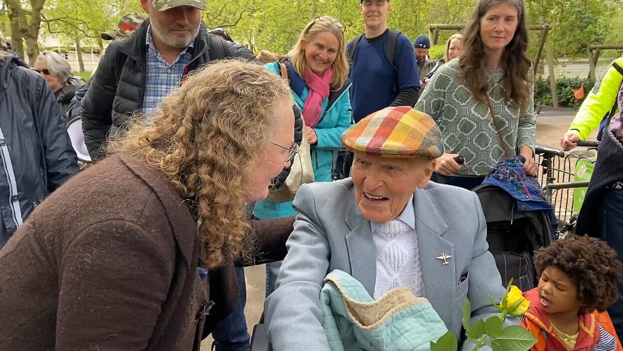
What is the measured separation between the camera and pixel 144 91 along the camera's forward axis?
107 inches

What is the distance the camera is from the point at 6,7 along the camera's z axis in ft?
51.7

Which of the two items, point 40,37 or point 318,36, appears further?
point 40,37

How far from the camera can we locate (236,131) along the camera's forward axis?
1.36 meters

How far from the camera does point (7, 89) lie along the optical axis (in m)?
2.51

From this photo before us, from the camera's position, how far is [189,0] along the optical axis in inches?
102

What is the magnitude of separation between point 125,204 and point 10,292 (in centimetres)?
37

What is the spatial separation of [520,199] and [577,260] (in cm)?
34

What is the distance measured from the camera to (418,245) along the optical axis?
1.89 m

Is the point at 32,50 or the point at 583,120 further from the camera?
the point at 32,50

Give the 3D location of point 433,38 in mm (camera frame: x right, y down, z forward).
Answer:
(2454, -2762, 10451)

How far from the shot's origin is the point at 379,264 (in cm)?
190

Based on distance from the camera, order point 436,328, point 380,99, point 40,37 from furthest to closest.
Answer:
point 40,37
point 380,99
point 436,328

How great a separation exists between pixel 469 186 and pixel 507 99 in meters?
0.49

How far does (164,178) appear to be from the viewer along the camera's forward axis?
1.32m

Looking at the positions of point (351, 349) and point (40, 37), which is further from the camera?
point (40, 37)

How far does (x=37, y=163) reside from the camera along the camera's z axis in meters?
2.60

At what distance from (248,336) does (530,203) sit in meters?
1.56

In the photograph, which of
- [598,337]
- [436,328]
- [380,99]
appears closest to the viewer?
[436,328]

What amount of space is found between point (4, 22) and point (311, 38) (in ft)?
64.1

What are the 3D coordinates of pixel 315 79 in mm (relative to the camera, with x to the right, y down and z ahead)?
(28, -591, 3175)

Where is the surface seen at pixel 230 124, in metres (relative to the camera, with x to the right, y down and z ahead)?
(-0.21, -0.13, 1.35)

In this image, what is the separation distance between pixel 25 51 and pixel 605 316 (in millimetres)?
21019
